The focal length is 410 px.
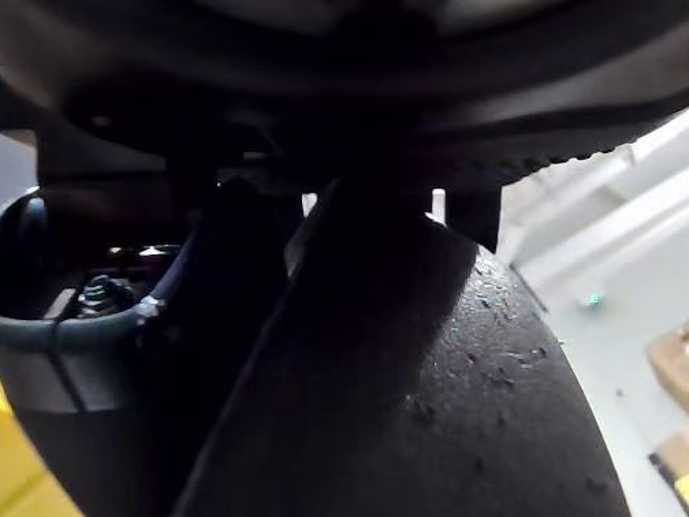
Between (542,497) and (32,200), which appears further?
(32,200)

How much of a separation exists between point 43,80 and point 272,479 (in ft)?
0.21

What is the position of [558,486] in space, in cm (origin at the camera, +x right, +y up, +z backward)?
(3.2, -3.4, -6.3)

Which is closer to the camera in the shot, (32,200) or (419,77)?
(419,77)

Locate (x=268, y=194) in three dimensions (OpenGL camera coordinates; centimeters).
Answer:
(-1.4, 1.2, -7.7)

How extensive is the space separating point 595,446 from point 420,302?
3.9 centimetres

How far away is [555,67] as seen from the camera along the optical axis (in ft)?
0.20

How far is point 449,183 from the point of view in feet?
0.27

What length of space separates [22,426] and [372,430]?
0.06m

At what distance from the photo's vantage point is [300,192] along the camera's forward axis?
0.08m

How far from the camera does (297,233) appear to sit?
7.7 centimetres

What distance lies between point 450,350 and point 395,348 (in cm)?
1.1

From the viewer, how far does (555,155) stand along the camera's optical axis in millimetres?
77

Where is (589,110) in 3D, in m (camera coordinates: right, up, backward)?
(0.041, 0.025, -0.068)

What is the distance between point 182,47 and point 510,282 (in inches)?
2.91

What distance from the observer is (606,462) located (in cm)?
7.3

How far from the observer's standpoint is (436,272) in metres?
0.08

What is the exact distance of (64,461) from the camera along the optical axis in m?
0.07

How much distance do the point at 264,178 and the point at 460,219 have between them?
0.06 m

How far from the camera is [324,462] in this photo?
5.5 centimetres
